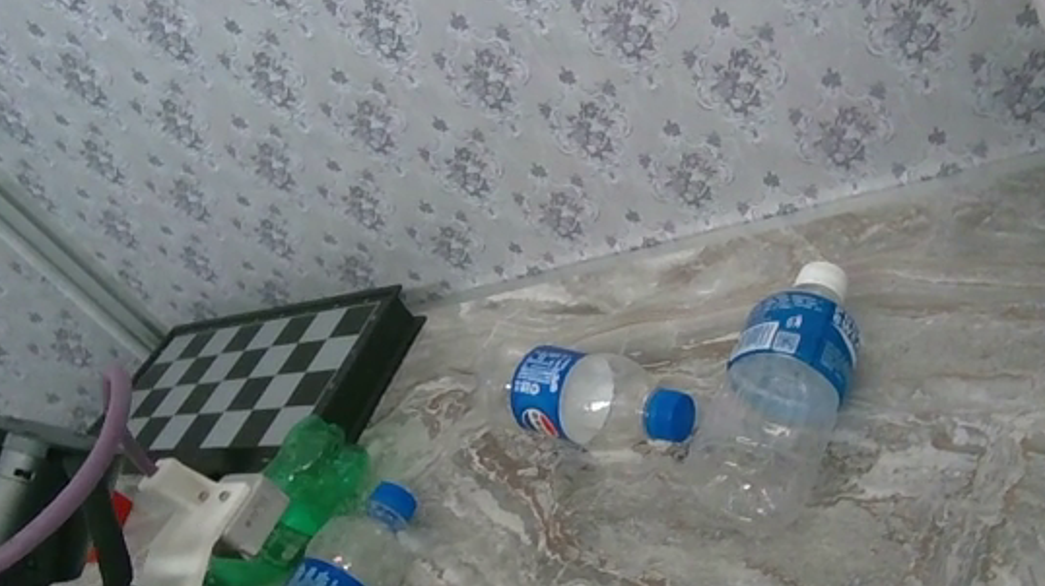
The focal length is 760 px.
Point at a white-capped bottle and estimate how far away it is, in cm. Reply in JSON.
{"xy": [758, 449], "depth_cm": 37.5}
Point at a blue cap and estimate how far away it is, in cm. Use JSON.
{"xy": [667, 410], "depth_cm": 43.7}
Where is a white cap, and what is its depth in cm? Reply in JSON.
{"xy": [822, 274], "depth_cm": 44.0}
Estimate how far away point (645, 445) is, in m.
0.48
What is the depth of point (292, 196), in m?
0.70
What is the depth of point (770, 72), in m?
0.52
